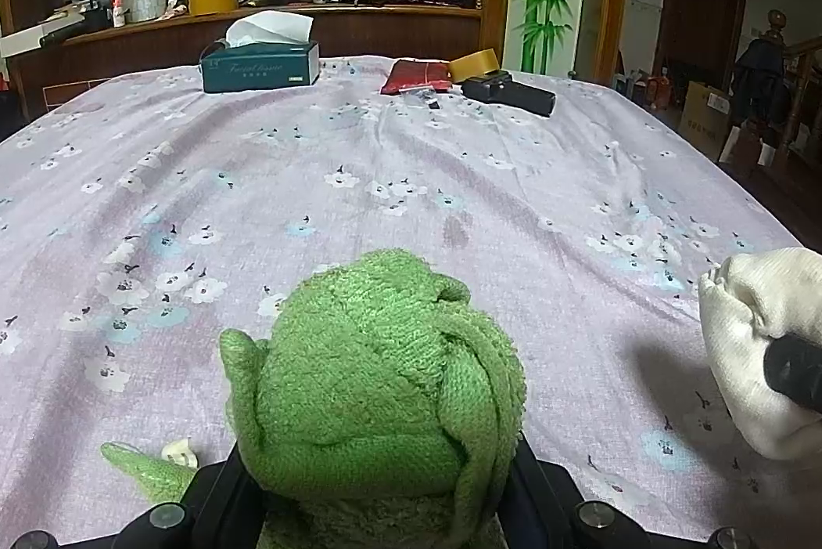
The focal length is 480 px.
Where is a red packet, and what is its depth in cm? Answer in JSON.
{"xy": [409, 74], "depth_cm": 59.1}
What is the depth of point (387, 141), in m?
0.408
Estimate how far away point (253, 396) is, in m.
0.094
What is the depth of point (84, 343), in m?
0.188
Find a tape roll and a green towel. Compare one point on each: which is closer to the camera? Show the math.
Tape roll: at (479, 63), depth ≈ 58.2 cm
Green towel: at (378, 410), depth ≈ 8.9 cm
Depths: 8.9 < 58.2
Answer: green towel
